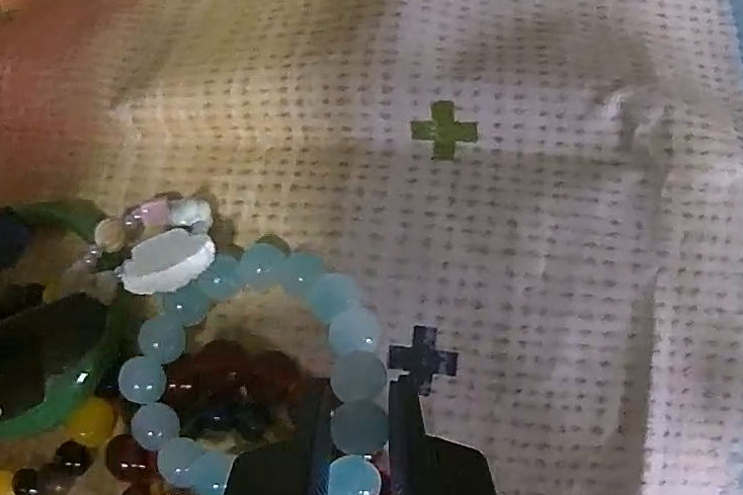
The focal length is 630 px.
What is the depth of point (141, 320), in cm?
15.6
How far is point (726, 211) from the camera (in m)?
0.130
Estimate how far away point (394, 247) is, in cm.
14.8
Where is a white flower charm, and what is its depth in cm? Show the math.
Pixel: (170, 260)
Endpoints: (120, 280), (212, 243)
Apparent size = sqrt((212 - 120)^2 + (280 - 243)^2) = 99 px
True size ≈ 2.4 cm
Depth = focal length * true size / apparent size = 630 * 2.4 / 99 = 15.3 cm
